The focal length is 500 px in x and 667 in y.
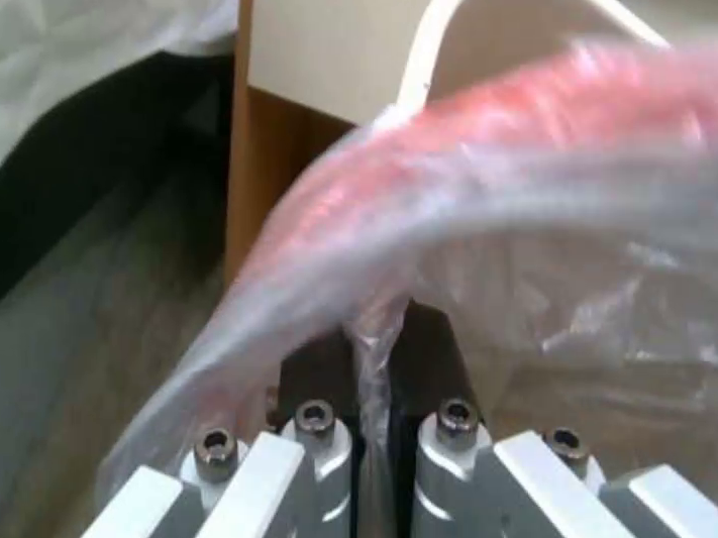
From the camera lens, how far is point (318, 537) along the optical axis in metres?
0.096

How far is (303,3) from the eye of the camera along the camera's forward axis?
1.423ft

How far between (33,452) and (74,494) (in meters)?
0.050

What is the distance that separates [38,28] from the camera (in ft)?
0.819

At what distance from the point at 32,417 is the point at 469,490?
1.612 feet

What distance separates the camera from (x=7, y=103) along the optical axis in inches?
9.58

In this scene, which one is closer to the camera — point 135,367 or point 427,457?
point 427,457

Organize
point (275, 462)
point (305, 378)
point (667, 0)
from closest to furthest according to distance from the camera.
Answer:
point (275, 462), point (305, 378), point (667, 0)

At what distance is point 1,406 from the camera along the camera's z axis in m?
0.389

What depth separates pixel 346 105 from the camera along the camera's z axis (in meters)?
0.467

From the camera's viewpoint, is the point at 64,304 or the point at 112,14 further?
the point at 64,304

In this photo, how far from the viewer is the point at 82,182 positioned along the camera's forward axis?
39.8 cm

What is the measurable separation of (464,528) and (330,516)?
0.086ft

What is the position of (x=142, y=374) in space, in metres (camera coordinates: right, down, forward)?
(-0.261, 0.096, 0.572)

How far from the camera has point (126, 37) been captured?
0.314 meters

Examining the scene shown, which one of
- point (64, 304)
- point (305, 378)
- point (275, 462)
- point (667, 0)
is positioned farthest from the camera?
point (64, 304)

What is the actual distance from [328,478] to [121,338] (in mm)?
570

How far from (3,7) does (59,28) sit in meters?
0.045

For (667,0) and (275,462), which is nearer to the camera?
(275,462)

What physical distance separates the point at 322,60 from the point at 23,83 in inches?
10.14

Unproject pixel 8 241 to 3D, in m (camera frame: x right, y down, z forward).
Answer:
(-0.247, -0.015, 0.325)

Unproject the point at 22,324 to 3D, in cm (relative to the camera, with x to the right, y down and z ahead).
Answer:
(-29.7, 3.7, 40.7)

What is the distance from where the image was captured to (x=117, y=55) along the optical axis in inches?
12.38
